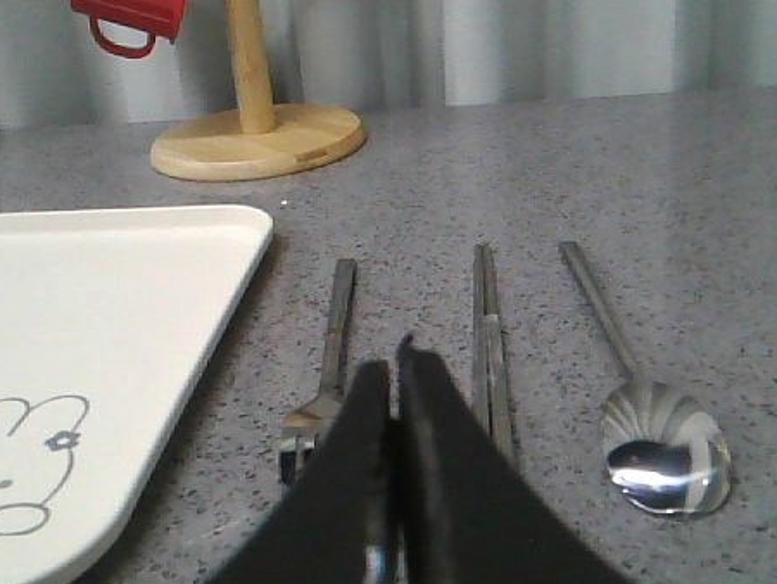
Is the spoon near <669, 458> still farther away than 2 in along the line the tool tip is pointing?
Yep
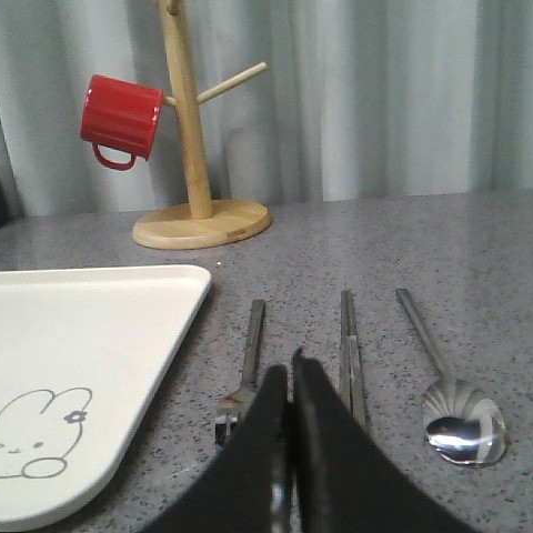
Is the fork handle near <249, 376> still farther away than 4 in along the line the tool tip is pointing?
Yep
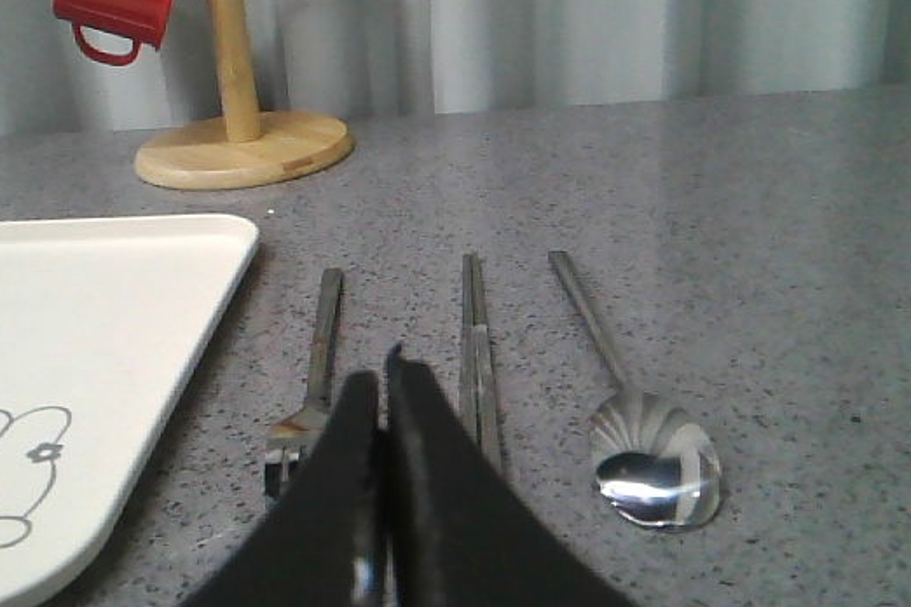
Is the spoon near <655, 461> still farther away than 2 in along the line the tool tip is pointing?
Yep
